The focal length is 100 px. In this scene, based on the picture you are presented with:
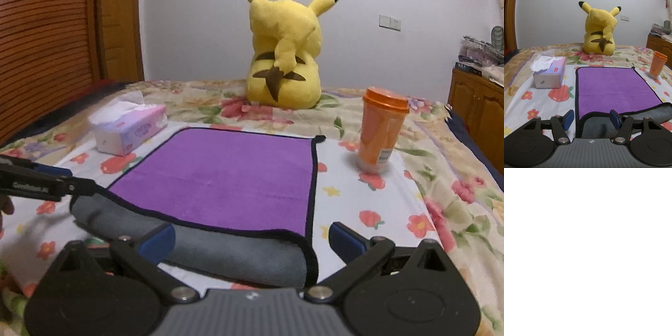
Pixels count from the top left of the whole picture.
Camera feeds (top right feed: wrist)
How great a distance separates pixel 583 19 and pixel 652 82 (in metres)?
1.452

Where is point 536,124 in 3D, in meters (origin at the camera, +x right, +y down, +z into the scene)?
(-0.049, 0.037, 0.076)

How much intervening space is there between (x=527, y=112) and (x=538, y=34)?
1635mm

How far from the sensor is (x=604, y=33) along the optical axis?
55.6 centimetres

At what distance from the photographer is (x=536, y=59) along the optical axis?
0.984ft

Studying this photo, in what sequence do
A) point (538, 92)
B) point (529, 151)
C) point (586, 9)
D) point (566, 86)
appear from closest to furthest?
point (529, 151) < point (538, 92) < point (566, 86) < point (586, 9)

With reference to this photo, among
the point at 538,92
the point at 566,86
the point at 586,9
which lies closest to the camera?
the point at 538,92

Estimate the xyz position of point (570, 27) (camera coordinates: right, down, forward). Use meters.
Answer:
(-0.298, -0.930, 1.376)

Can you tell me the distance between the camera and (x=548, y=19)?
122.7 centimetres

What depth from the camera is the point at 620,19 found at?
4.444ft

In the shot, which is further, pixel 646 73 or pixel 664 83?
pixel 646 73

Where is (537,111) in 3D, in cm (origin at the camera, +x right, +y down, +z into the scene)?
(-13.1, 7.0, 21.8)

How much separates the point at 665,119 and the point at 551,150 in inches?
11.64

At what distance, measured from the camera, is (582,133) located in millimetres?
155

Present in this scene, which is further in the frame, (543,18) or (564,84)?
(543,18)

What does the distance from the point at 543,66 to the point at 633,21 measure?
181.9 centimetres

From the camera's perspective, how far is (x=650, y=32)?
4.755 feet

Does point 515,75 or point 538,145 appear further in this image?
point 515,75

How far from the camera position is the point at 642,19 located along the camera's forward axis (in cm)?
131.5

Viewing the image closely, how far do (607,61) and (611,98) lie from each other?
0.342 metres

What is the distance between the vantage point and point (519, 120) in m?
0.183

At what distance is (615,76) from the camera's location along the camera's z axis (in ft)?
1.257

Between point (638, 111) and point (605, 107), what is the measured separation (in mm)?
89
